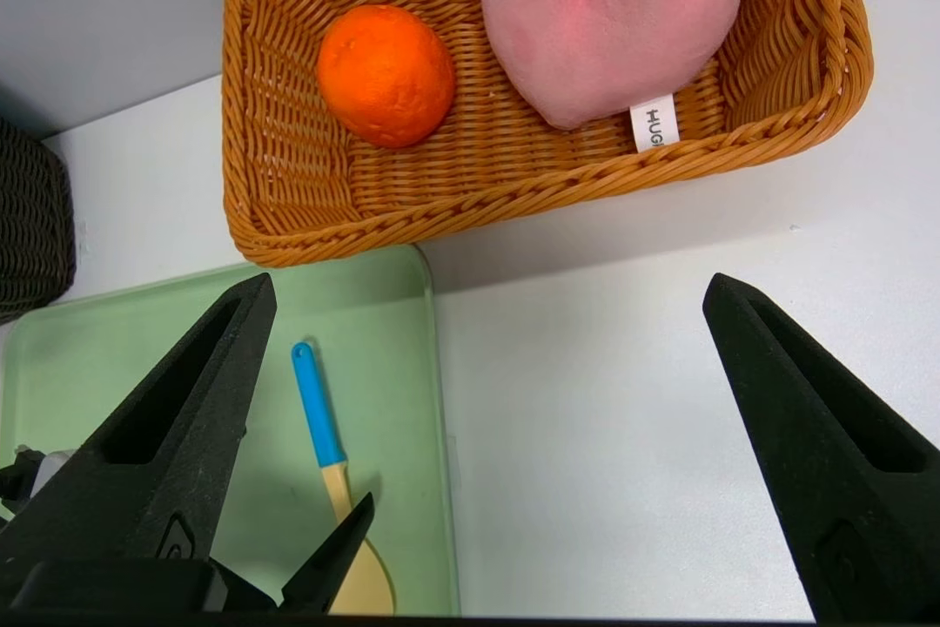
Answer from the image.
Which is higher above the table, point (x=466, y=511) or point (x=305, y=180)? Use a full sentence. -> Of point (x=466, y=511) and point (x=305, y=180), point (x=305, y=180) is higher.
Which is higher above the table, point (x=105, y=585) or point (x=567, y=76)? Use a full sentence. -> Of point (x=105, y=585) and point (x=567, y=76), point (x=105, y=585) is higher.
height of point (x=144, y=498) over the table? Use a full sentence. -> Point (x=144, y=498) is 10.4 in above the table.
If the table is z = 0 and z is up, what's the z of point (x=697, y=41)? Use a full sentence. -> Measured up from the table, point (x=697, y=41) is at 2.7 in.
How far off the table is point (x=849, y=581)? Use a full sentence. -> Relative to the table, the height of point (x=849, y=581) is 8.9 in.
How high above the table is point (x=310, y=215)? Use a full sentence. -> Point (x=310, y=215) is 1.9 in above the table.
